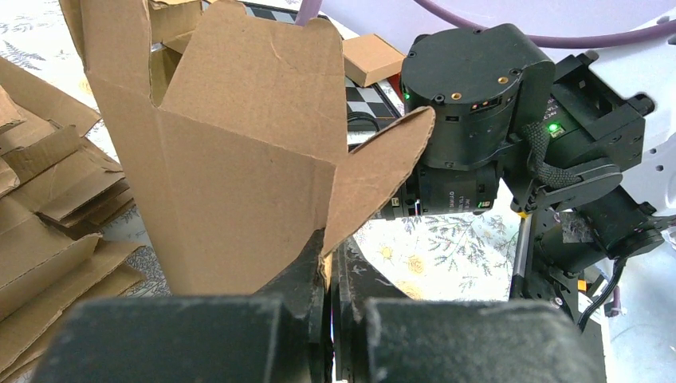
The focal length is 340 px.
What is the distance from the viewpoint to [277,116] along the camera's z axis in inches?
5.42

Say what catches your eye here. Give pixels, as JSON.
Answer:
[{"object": "box wall", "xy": [232, 159]}]

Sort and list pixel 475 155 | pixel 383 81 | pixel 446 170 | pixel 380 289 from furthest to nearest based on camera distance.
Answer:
pixel 383 81
pixel 446 170
pixel 475 155
pixel 380 289

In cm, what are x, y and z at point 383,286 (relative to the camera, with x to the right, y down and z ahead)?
(1.1, 2.2, 8.4)

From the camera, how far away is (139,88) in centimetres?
15.4

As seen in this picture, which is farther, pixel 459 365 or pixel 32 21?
pixel 32 21

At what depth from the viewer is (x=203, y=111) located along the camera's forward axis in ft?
0.48

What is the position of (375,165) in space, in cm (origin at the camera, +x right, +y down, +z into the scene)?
(1.2, -1.0, 11.3)

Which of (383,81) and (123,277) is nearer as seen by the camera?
(123,277)

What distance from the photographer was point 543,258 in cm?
44.9

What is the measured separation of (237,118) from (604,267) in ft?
1.87

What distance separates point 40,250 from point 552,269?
20.69 inches

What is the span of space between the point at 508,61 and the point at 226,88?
0.419 feet

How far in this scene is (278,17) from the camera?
1.941 feet

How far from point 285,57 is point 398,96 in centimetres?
50.3

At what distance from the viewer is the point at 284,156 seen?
13.8cm

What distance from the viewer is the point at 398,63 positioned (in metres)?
0.59

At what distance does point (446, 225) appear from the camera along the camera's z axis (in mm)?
442
